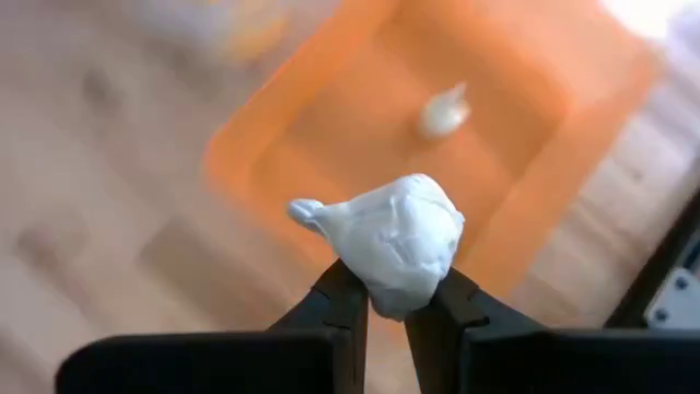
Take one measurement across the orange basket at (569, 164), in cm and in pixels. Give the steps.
Actual size ≈ 24.8 cm
Opposite edges: (323, 25), (559, 220)
Size in pixels = √((559 − 323)² + (220 − 25)²) = 306 px
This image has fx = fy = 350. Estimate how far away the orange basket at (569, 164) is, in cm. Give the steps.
Distance from the camera = focal length × actual size ÷ size in pixels = 350 × 24.8 ÷ 306 = 28.4 cm
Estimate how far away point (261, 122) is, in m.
0.265
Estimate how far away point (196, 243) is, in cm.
25.1
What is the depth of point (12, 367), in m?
0.228
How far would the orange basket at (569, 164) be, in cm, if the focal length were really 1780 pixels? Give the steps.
Distance from the camera = focal length × actual size ÷ size in pixels = 1780 × 24.8 ÷ 306 = 144.3 cm
